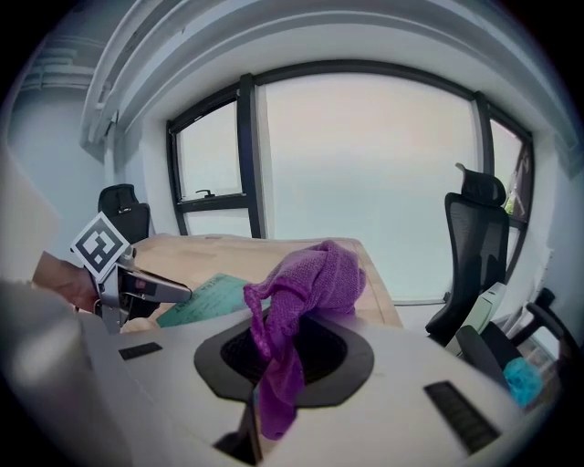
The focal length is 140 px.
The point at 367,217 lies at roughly 80 centimeters from the camera.
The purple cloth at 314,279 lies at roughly 8 centimeters from the camera.
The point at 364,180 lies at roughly 73 centimeters from the camera.
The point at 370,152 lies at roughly 66 centimeters from the camera.
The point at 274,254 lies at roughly 45 centimeters from the camera.
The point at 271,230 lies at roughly 103 centimeters from the camera.
